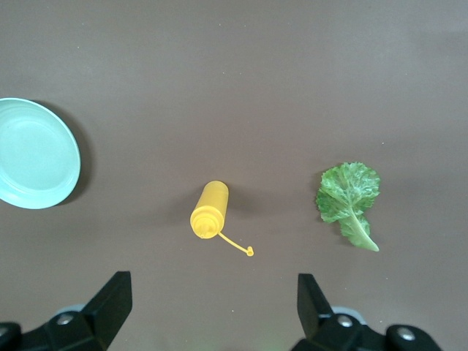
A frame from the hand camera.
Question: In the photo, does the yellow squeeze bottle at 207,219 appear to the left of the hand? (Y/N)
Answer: Y

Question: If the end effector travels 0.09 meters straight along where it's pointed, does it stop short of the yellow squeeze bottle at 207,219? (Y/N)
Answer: Y

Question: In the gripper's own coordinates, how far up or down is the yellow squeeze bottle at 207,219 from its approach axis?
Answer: down: 2.3 centimeters

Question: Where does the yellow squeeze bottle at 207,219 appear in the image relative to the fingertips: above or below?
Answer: above

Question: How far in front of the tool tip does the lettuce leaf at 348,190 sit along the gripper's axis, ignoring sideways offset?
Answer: ~34.1 centimeters

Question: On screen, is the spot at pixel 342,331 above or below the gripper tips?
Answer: below

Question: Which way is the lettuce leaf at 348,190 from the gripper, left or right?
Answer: right

